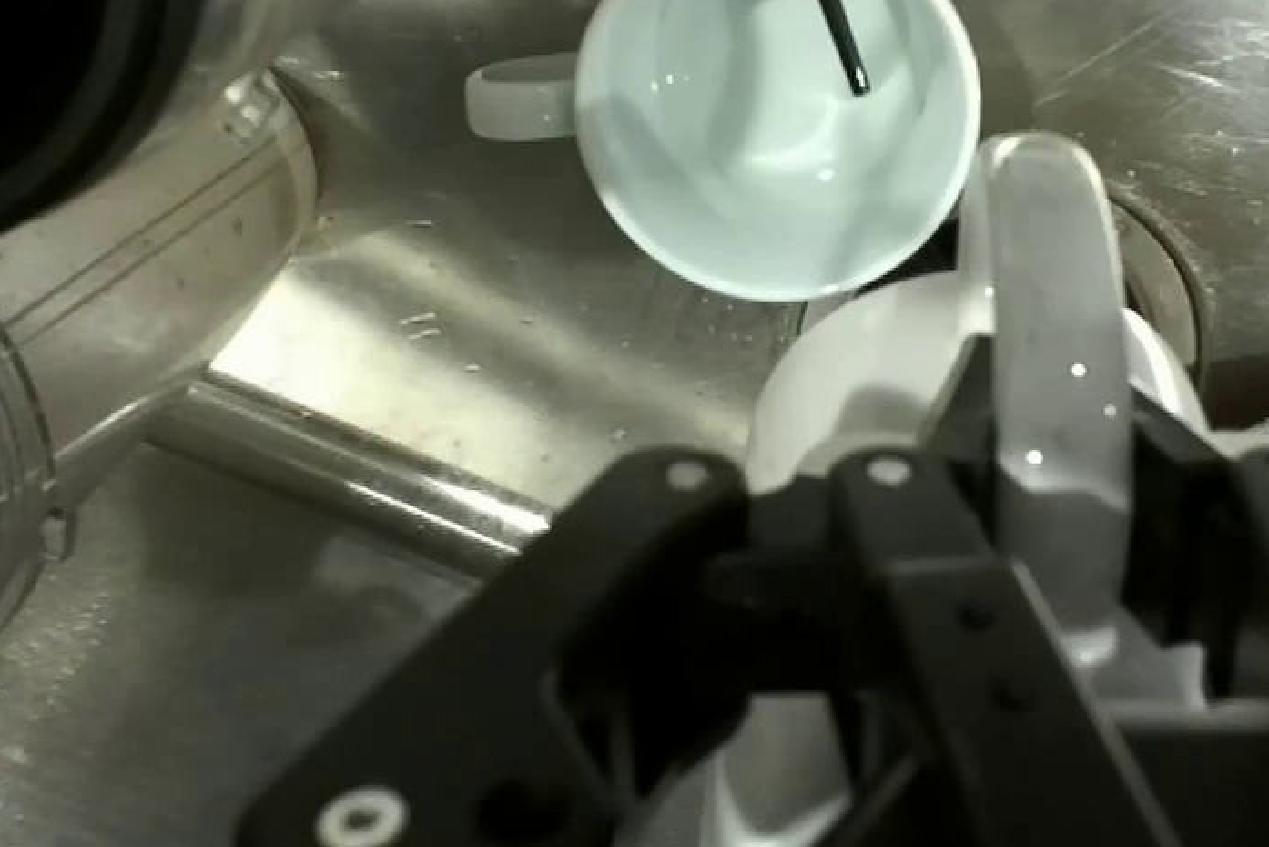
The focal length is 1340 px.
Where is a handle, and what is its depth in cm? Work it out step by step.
Pixel: (517, 91)
Edges: (466, 97), (574, 97)
Span in the image = 574 - 466 = 108 px
Actual span ~ 2.5 cm
Depth = focal length * actual span / span in the image = 1340 * 2.5 / 108 = 31.0 cm
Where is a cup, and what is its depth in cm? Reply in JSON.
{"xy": [776, 183], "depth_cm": 34.3}
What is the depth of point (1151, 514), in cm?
14.0
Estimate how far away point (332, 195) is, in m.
0.38
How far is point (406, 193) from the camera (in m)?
0.38
